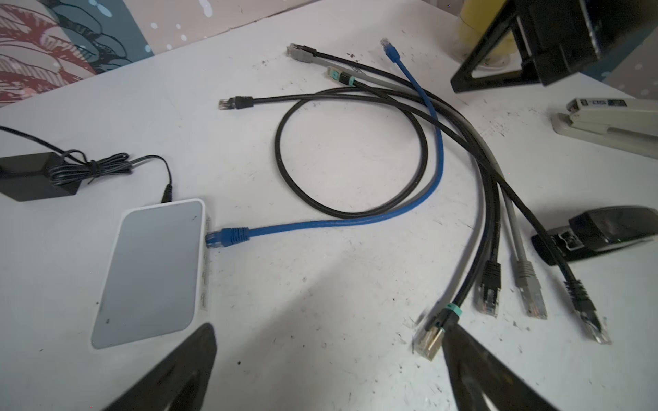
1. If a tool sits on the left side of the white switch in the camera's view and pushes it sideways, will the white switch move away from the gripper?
No.
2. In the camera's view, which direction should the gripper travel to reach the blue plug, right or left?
Left.
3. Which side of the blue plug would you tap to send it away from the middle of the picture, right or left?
Right.
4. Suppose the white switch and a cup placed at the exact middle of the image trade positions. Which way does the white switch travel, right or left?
Right.
